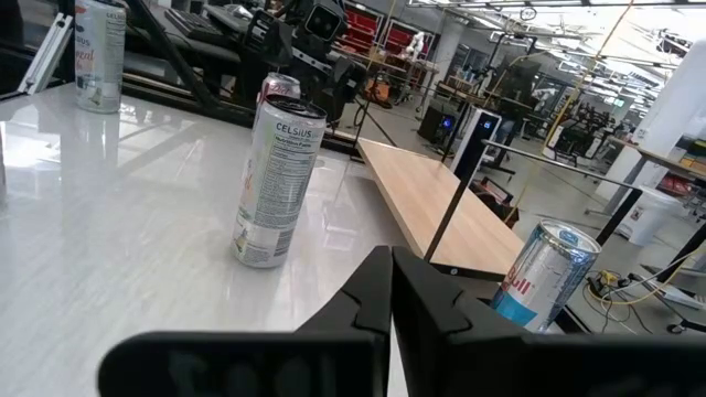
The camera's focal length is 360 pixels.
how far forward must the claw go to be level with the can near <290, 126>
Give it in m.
around 0.192m
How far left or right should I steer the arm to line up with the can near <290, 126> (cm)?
left: 6.5cm
